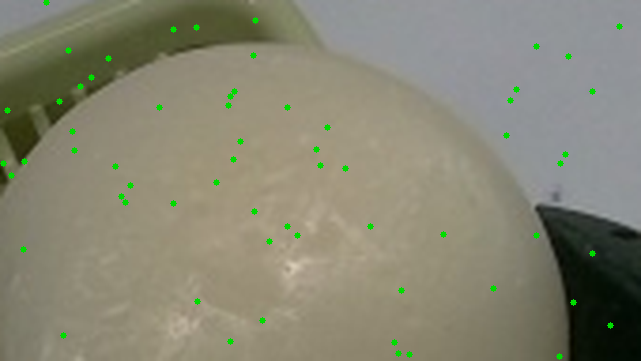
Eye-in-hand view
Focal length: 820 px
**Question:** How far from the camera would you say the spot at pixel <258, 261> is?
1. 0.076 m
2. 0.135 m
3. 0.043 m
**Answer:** 1.

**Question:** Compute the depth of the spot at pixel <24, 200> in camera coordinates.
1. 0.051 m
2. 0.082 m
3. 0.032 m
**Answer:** 2.

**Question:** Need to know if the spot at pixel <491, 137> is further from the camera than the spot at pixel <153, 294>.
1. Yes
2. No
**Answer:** 1.

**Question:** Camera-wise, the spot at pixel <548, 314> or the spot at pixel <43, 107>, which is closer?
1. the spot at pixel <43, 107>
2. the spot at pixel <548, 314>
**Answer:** 2.

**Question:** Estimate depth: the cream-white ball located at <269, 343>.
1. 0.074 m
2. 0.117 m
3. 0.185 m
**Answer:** 1.

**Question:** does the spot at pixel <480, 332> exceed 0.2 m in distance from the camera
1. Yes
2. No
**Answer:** 2.

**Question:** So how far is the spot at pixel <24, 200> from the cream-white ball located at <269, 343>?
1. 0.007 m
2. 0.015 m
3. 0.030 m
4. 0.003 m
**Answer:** 3.

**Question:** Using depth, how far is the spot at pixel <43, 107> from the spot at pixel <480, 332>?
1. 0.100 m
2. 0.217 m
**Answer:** 1.

